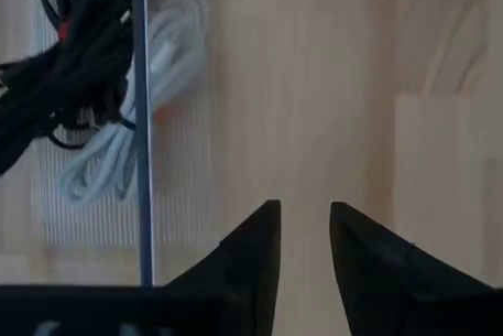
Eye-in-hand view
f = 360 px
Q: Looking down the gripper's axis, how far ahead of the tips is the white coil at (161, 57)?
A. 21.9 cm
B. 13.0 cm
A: B. 13.0 cm
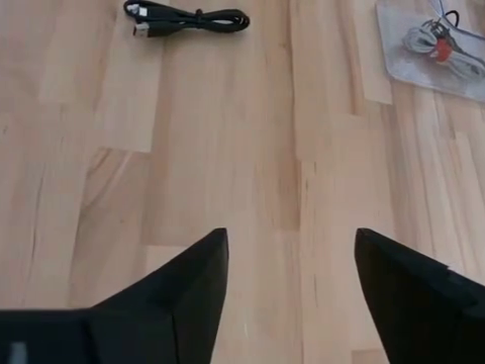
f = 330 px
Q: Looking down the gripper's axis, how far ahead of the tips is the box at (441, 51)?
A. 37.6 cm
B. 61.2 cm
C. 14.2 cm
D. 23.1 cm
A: A. 37.6 cm
